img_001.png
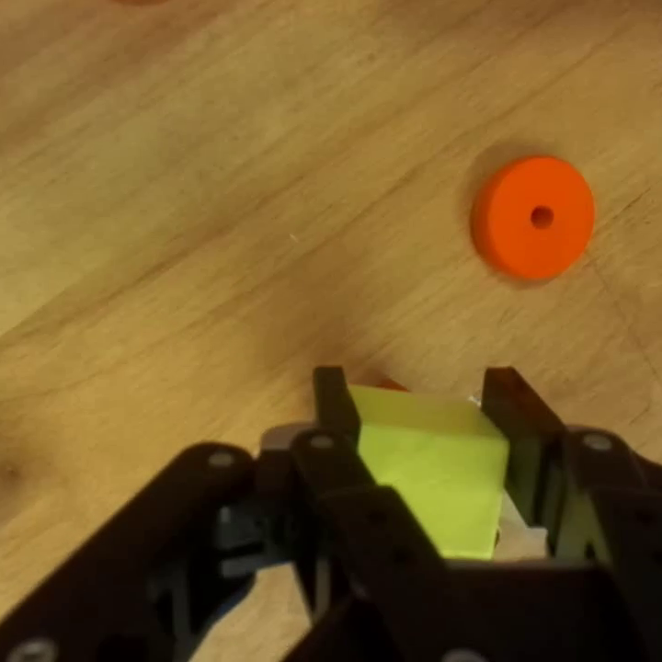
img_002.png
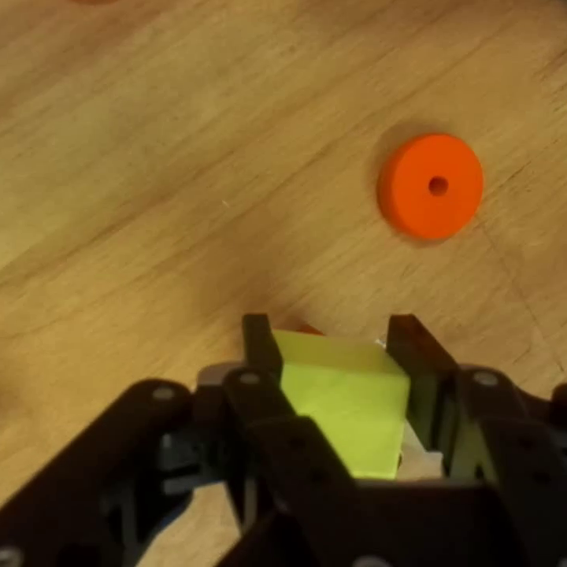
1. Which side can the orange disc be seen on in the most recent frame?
right
